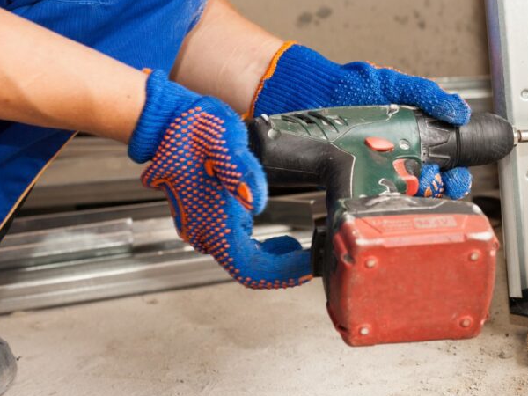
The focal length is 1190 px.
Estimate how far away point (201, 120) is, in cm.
99.7
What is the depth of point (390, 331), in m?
0.956
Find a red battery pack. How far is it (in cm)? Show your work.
Location: (411, 272)
Endpoints: (328, 297), (498, 245)
Apparent size = √((498 − 328)² + (297 − 245)²) = 178 px
Actual size ≈ 14.0 cm
Distance = focal length × actual size ÷ apparent size = 1190 × 14.0 ÷ 178 = 93.6 cm
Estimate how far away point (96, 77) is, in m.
0.991
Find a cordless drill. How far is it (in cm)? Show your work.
Location: (383, 216)
Endpoints: (326, 110), (472, 334)
Apparent size = √((472 − 326)² + (334 − 110)²) = 267 px
Actual size ≈ 21.6 cm
Distance = focal length × actual size ÷ apparent size = 1190 × 21.6 ÷ 267 = 96.3 cm
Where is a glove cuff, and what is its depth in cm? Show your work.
Location: (157, 115)
Endpoints: (135, 162), (168, 73)
Apparent size = √((168 − 135)² + (162 − 73)²) = 95 px
Actual size ≈ 8.0 cm
Distance = focal length × actual size ÷ apparent size = 1190 × 8.0 ÷ 95 = 100.2 cm
